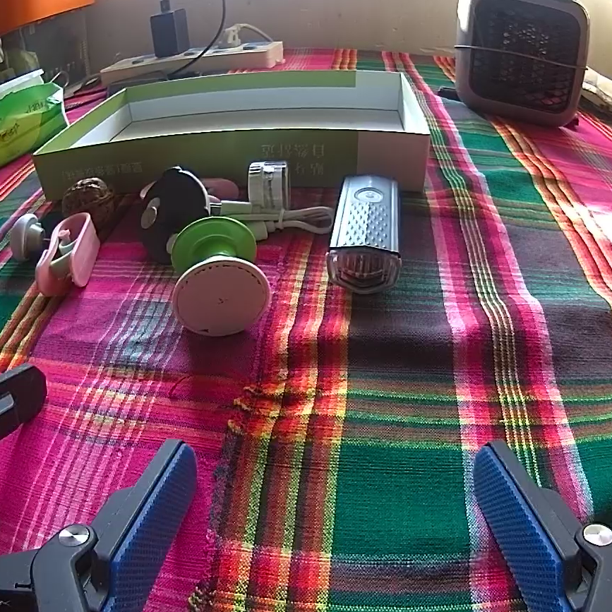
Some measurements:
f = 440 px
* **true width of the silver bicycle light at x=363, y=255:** 2.6 cm
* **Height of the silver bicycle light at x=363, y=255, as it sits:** 2.2 cm
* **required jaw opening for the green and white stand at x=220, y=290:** 2.8 cm
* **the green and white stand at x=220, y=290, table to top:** 3.2 cm
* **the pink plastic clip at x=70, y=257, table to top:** 1.7 cm
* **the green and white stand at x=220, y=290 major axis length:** 4.4 cm
